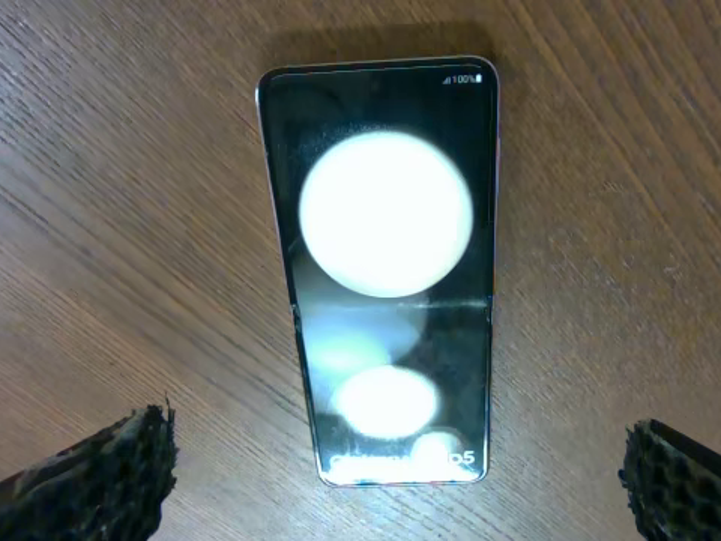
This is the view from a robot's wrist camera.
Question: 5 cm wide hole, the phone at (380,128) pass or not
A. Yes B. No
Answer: B.

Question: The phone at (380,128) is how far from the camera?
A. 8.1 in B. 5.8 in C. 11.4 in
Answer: B.

